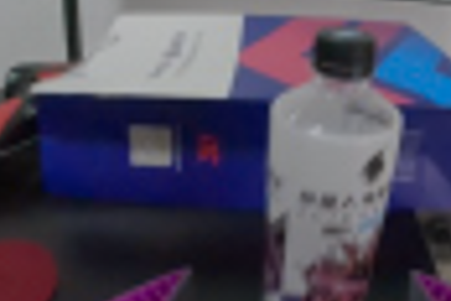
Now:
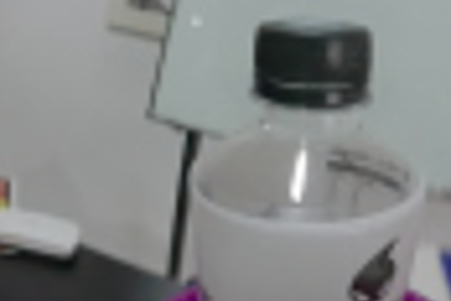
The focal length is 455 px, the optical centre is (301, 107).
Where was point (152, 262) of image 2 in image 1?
hidden
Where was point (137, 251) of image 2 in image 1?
hidden
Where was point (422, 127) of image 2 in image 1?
out of view
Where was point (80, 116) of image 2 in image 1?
out of view
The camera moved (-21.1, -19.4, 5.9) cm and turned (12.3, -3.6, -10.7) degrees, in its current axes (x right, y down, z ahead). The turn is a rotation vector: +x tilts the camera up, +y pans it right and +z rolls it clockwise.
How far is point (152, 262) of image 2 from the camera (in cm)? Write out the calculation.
In image 1: hidden, so can't triangulate
Depth by eye ≈ 139.5 cm
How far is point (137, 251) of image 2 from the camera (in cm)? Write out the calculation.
In image 1: hidden, so can't triangulate
Depth by eye ≈ 139.4 cm
